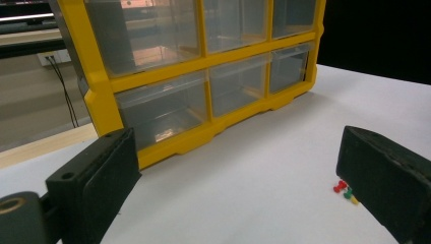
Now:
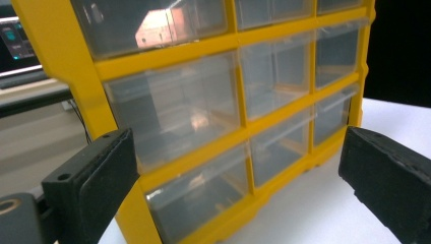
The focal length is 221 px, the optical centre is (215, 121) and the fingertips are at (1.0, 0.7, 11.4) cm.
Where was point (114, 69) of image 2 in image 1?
out of view
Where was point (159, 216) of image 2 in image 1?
[124, 113]
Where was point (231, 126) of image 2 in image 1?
[193, 55]
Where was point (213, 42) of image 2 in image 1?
out of view
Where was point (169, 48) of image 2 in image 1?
out of view
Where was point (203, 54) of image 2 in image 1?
out of view
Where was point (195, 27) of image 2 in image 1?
out of view
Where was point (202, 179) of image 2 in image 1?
[165, 92]
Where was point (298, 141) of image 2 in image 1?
[257, 88]
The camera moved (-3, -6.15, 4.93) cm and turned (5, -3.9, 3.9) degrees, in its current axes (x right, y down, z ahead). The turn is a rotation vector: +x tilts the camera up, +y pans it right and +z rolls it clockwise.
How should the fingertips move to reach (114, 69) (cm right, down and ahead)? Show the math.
Match in image 1: out of view, so can't triangulate
Depth ≈ 14.5 cm
Right of the camera = (x - centre x) · depth / focal length = (114 - 215) · 14.5 / 221 = -6.6 cm
Down from the camera = (y - centre y) · depth / focal length = (69 - 121) · 14.5 / 221 = -3.4 cm
From the fingertips = (right, down, depth) - fingertips = (-6.6, -3.4, 14.5) - (1.0, 0.7, 11.4) = (-7.6, -4.1, 3.1) cm
Between the fingers? no
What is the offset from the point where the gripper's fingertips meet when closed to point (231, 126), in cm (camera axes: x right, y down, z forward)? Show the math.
Match in image 1: (193, 55)
Lens distortion: small
With the camera's turn undone = (193, 55) rotated by (-5, 3.9, -3.9) degrees = (205, 77)
Parallax in y = 77 - 126 = -49 px
Pixels from centre = 77 - 121 = -44 px
Depth = (focal length · move down - pixels from centre · move ahead) / parallax = (221 · (-6.15) - (-44) · 4.93) / (-49) = (-1359.15 - (-216.92)) / (-49) = -1142.23 / (-49) = 23.3 cm
Right of the camera = (x - centre x) · depth / focal length = (231 - 215) · 23.3 / 221 = 1.7 cm
Down from the camera = (y - centre y) · depth / focal length = (126 - 121) · 23.3 / 221 = 0.5 cm
From the fingertips = (right, down, depth) - fingertips = (1.7, 0.5, 23.3) - (1.0, 0.7, 11.4) = (0.7, -0.2, 11.9) cm
Between the fingers? no
